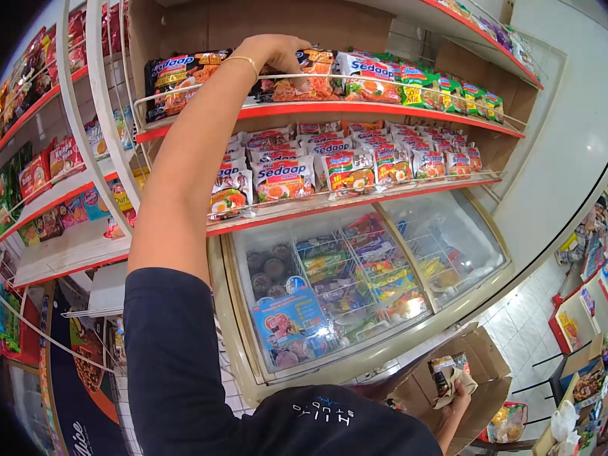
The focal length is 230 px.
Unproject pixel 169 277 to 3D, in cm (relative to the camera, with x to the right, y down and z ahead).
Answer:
(-10.2, 3.6, 15.2)

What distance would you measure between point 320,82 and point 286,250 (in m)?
0.730

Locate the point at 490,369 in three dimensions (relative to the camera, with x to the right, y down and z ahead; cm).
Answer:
(62.5, 48.7, 49.1)

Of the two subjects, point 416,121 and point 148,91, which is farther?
point 416,121

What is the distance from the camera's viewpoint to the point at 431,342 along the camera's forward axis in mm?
1277

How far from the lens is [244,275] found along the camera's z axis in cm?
70.3

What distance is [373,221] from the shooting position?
39.65 inches

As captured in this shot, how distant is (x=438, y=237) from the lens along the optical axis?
98.4cm

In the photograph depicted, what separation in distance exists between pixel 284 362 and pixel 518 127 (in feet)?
4.302

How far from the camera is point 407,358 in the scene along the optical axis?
120.3 centimetres

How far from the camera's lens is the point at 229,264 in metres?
0.611

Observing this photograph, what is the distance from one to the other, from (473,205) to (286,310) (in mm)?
955

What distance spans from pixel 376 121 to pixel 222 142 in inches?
26.23

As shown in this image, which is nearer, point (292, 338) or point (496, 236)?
point (292, 338)

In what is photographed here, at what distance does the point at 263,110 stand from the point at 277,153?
0.525 ft

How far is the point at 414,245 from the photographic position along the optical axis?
3.468 feet

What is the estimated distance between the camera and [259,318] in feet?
1.834

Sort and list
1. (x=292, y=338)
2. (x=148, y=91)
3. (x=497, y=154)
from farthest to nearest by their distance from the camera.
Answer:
1. (x=497, y=154)
2. (x=292, y=338)
3. (x=148, y=91)

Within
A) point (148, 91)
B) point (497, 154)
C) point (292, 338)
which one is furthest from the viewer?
point (497, 154)

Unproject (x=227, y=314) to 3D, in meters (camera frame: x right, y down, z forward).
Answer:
(-0.192, 0.212, 0.528)

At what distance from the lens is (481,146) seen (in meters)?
0.770

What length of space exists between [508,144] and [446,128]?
1.018ft
